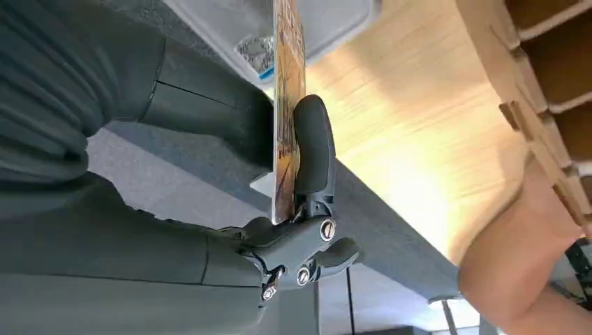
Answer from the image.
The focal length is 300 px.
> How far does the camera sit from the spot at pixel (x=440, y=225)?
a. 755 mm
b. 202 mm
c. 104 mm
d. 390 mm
d
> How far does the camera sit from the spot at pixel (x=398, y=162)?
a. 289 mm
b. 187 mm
a
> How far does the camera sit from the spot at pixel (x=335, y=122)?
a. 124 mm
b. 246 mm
b
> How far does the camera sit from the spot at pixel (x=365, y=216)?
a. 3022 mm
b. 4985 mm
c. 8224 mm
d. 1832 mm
d
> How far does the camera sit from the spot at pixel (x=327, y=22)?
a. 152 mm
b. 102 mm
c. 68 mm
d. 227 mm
a
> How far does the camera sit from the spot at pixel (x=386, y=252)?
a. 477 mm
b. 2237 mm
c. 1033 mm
b
